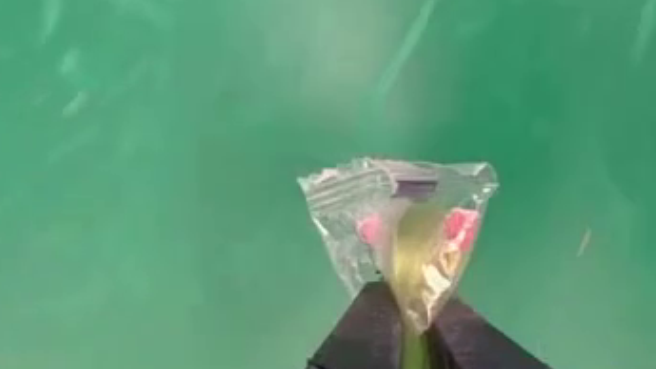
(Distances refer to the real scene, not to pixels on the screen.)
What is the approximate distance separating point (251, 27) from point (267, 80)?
0.042 ft

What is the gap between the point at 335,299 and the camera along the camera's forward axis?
0.157 meters

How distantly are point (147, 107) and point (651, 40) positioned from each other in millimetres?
119

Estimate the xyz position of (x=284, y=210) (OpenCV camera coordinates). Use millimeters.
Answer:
(-11, 7, 156)

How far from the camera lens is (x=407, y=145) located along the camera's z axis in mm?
146

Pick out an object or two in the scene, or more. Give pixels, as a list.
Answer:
- clear-wrapped candy [404, 231]

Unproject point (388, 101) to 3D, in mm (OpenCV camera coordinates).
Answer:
(14, -19, 146)

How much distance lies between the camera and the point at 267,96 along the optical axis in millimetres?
151

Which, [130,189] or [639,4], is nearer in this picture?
[639,4]

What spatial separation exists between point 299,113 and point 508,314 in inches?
2.79

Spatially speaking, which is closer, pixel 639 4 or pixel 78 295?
pixel 639 4

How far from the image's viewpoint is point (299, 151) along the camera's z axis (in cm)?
15.2

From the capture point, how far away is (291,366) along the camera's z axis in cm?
16.4

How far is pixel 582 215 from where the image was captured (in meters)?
0.141

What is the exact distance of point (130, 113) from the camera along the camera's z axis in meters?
0.159

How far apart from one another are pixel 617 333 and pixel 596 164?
0.042 m

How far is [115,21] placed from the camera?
0.510ft

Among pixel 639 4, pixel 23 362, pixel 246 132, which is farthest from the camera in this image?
pixel 23 362
